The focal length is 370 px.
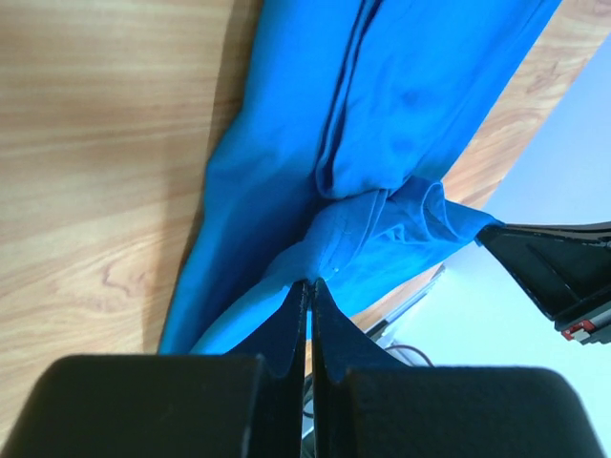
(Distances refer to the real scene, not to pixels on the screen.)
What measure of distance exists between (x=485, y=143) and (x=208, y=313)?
13.29 inches

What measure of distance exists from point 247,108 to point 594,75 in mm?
576

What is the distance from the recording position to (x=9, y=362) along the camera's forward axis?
0.142m

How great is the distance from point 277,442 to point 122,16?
10.4cm

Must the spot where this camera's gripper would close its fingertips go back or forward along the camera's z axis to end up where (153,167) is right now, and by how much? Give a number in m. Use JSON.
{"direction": "back", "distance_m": 0.019}

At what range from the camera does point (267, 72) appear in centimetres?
12.6

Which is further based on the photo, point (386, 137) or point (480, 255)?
point (480, 255)

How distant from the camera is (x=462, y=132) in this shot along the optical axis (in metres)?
0.290

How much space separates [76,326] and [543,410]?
17.2cm

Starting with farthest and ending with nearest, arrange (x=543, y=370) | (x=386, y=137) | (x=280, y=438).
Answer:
(x=386, y=137)
(x=280, y=438)
(x=543, y=370)

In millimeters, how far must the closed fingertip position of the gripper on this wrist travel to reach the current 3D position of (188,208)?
59

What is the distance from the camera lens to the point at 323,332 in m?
0.088

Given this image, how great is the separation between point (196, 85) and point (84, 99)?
0.034 m

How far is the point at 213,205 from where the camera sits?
0.504 feet

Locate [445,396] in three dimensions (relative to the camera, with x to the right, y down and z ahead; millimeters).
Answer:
(11, 14, 31)

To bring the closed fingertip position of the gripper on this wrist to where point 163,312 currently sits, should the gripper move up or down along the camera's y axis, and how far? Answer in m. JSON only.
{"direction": "down", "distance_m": 0.021}

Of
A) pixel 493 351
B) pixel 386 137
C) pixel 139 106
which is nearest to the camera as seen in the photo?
pixel 139 106

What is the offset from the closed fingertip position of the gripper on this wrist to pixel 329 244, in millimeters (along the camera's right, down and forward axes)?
(10, -14, 34)

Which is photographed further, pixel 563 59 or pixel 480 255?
pixel 480 255

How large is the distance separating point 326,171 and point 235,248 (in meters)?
0.060

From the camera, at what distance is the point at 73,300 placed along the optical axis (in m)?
0.144

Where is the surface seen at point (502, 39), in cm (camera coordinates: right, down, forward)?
(11.4, -11.5, 22.0)

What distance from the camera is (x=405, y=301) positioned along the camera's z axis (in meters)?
0.726

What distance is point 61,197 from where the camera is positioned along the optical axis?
4.50 inches

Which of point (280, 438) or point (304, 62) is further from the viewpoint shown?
point (304, 62)

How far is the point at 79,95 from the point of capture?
0.325ft

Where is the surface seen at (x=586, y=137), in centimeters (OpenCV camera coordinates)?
(40.1, -13.7, 53.8)
